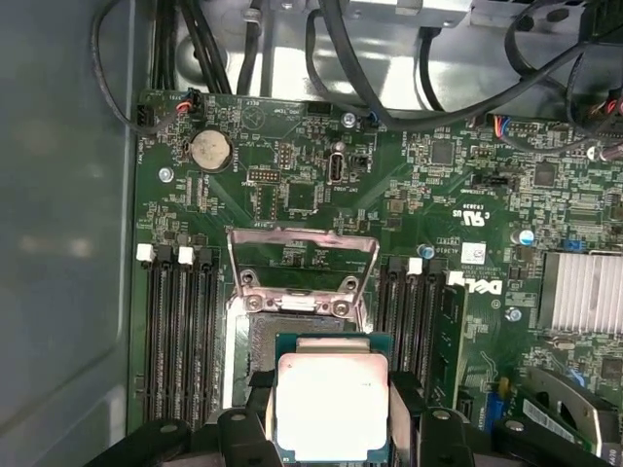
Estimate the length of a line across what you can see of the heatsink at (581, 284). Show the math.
True size: about 4.3 cm
Edges: (580, 332), (583, 253)
Size in pixels = sqrt((583 - 580)^2 + (332 - 253)^2) = 79 px
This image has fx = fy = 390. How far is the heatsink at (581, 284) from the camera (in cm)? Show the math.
Distance from the camera = focal length * true size / size in pixels = 390 * 4.3 / 79 = 21.2 cm
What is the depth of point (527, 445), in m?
0.093
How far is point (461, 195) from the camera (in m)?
0.212
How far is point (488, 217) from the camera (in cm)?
21.3
